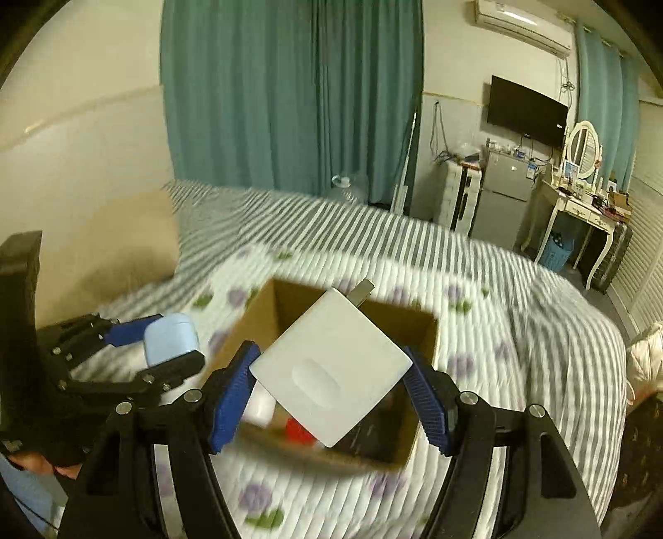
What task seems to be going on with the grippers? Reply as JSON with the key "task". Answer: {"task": "moving a white square object into or out of an open cardboard box on a bed"}
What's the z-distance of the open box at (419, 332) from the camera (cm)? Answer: 31.0 cm
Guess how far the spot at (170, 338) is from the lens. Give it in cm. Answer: 15.4 cm
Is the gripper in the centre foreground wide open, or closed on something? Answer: Closed on something
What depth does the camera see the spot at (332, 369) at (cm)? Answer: 9.3 cm
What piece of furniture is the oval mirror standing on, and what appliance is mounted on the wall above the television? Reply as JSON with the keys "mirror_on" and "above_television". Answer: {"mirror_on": "dressing table", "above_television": "air conditioner"}
